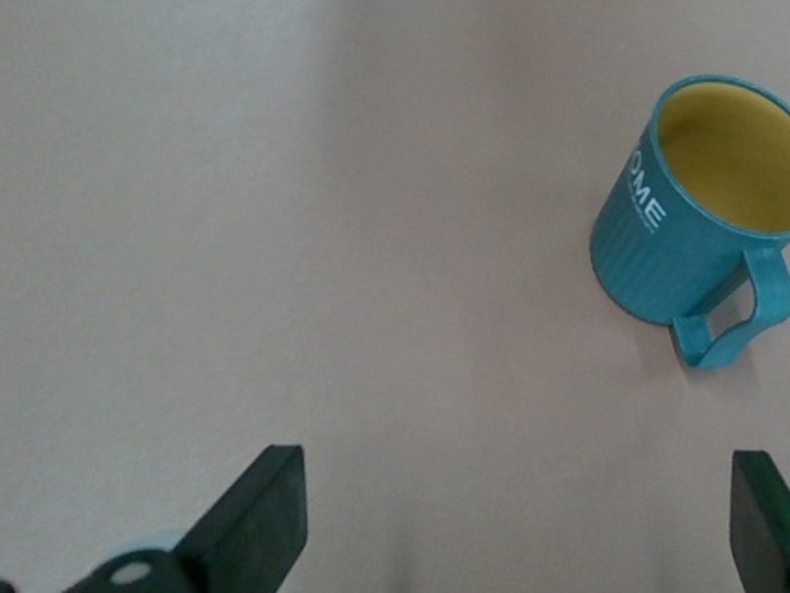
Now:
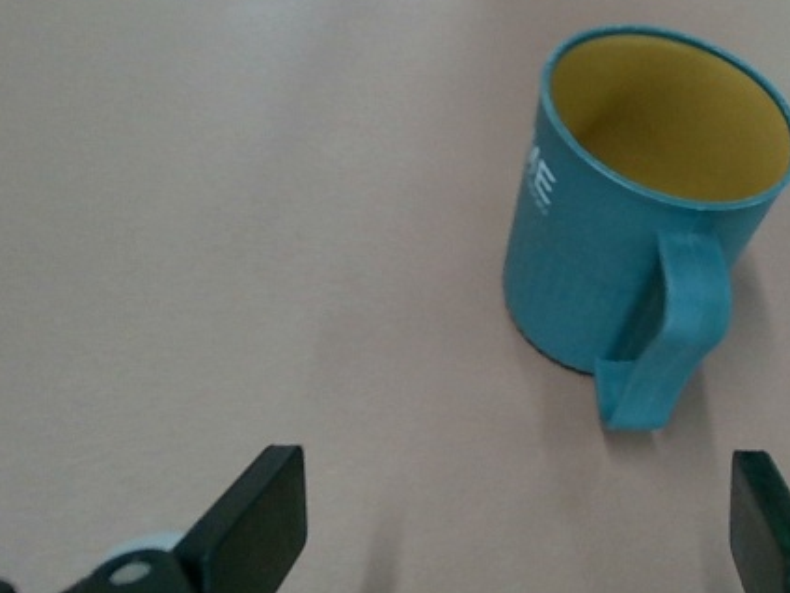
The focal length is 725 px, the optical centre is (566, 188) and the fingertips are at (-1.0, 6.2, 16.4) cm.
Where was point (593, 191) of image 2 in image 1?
[696, 225]
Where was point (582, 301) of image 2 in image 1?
[672, 285]
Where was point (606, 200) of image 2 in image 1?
[706, 232]
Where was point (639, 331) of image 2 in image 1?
[716, 305]
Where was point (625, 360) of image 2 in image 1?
[696, 316]
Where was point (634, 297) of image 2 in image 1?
[715, 284]
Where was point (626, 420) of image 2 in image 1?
[709, 363]
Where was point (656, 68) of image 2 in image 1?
[718, 102]
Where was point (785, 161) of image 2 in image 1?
out of view
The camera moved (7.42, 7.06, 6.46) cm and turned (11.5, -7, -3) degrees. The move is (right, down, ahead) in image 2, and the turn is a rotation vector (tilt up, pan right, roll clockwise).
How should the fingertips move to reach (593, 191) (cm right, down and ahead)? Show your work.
Match in image 1: (696, 225)
Lens distortion: small
Corrected for the turn = (696, 225) rotated by (-11.5, 7, 3) degrees = (790, 388)
Disparity in x = 790 - 593 = 197 px
Pixels from centre = 790 - 566 = 224 px
Depth = (focal length × move right - pixels from centre × move ahead) / disparity = (725 × 7.42 - 224 × 6.46) / 197 = (5379.5 - 1447.04) / 197 = 3932.46 / 197 = 20.0 cm
Right of the camera = (x - centre x) × depth / focal length = (593 - 566) × 20.0 / 725 = 0.7 cm
Down from the camera = (y - centre y) × depth / focal length = (191 - 188) × 20.0 / 725 = 0.1 cm
Offset = (right, down, depth) - fingertips = (0.7, 0.1, 20.0) - (-1.0, 6.2, 16.4) = (1.7, -6.1, 3.6) cm
If I closed now, would that point be between the fingertips? no
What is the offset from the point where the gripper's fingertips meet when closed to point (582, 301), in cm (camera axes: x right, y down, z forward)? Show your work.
Match in image 1: (672, 285)
Lens distortion: small
Corrected for the turn = (672, 285) rotated by (-11.5, 7, 3) degrees = (763, 453)
Disparity in x = 763 - 582 = 181 px
Pixels from centre = 763 - 566 = 197 px
Depth = (focal length × move right - pixels from centre × move ahead) / disparity = (725 × 7.42 - 197 × 6.46) / 181 = (5379.5 - 1272.62) / 181 = 4106.88 / 181 = 22.7 cm
Right of the camera = (x - centre x) × depth / focal length = (582 - 566) × 22.7 / 725 = 0.5 cm
Down from the camera = (y - centre y) × depth / focal length = (301 - 188) × 22.7 / 725 = 3.5 cm
Offset = (right, down, depth) - fingertips = (0.5, 3.5, 22.7) - (-1.0, 6.2, 16.4) = (1.5, -2.7, 6.3) cm
If I closed now, would that point be between the fingertips? no
